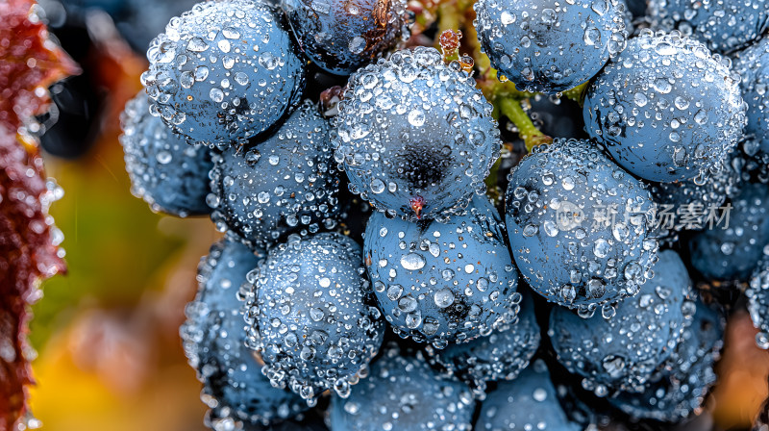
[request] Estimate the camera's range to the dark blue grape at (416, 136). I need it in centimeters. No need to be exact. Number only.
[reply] 7
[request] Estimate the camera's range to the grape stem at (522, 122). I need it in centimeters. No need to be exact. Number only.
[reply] 9
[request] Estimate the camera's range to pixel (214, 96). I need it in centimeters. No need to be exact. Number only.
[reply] 8
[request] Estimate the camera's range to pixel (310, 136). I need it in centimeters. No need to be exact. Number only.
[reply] 8
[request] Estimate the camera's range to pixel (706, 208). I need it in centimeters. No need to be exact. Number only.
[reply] 9
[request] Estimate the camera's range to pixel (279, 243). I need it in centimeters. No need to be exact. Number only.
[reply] 9
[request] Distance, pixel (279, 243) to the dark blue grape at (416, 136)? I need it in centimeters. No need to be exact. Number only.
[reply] 2
